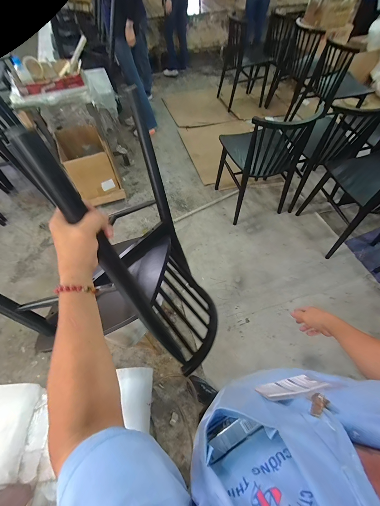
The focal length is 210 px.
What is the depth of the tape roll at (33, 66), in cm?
118.4
